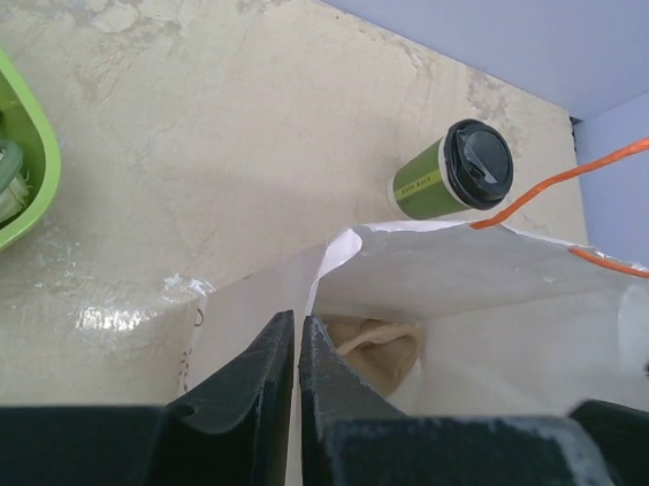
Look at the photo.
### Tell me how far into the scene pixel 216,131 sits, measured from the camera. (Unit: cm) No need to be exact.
43 centimeters

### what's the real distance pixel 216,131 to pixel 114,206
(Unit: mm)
121 millimeters

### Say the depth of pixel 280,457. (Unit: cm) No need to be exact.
10 centimeters

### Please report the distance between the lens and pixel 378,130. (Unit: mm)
539 millimeters

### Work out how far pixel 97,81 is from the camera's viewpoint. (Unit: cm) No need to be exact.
39 centimeters

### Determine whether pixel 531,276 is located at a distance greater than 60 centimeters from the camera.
Nope

